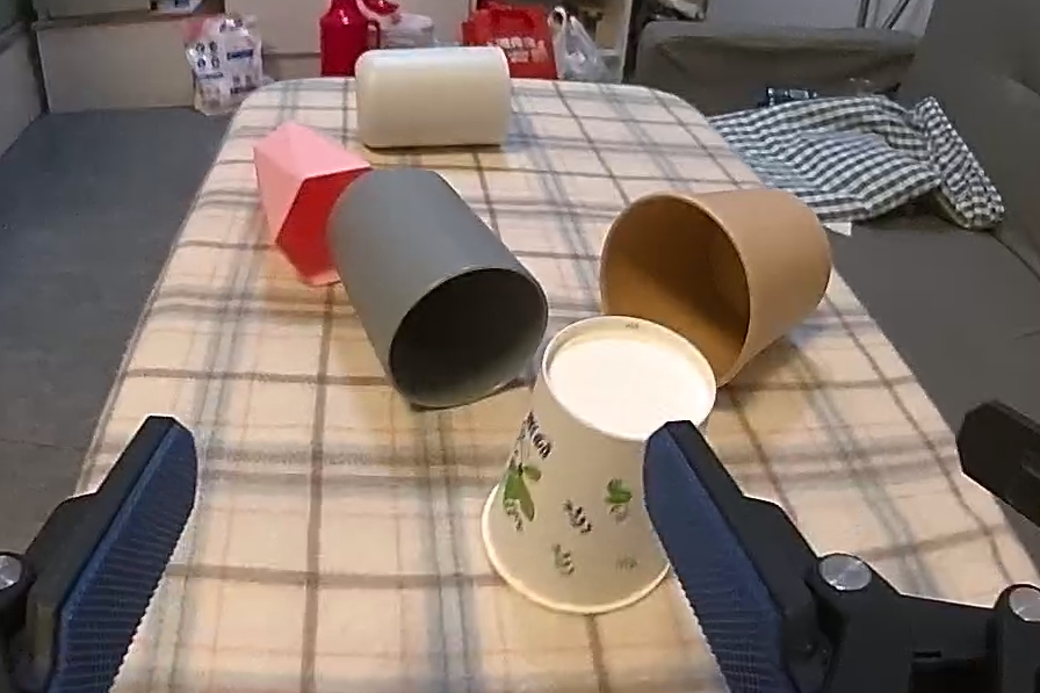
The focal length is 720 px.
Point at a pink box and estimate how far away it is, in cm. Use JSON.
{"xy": [301, 190], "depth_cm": 33.7}
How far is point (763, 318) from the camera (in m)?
0.265
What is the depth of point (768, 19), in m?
1.752
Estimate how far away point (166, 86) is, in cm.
189.2
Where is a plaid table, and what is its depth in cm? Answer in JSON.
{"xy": [330, 666], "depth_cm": 19.4}
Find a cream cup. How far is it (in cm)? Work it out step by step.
Position in the image: (434, 98)
Edges: (353, 99), (512, 95)
Apparent size = √((512 - 353)² + (99 - 95)²) = 159 px
Actual size ≈ 10.7 cm
Distance = focal length · actual size / apparent size = 720 · 10.7 / 159 = 48.5 cm
